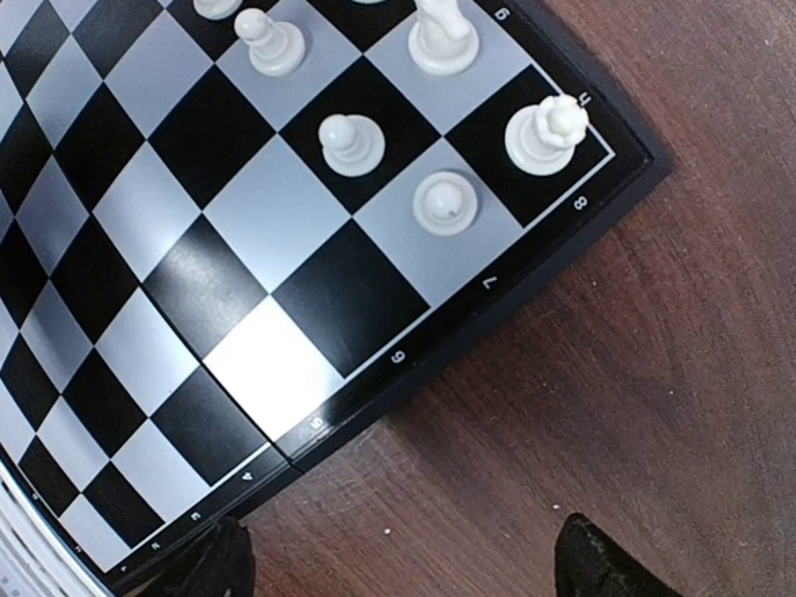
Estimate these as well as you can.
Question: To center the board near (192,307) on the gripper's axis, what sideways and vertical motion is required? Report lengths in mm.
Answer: Shift 62 mm to the left and 33 mm up.

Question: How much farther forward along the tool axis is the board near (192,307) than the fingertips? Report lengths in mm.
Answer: 53 mm ahead.

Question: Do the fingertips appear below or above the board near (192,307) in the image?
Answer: In the image, the fingertips are below the board near (192,307).

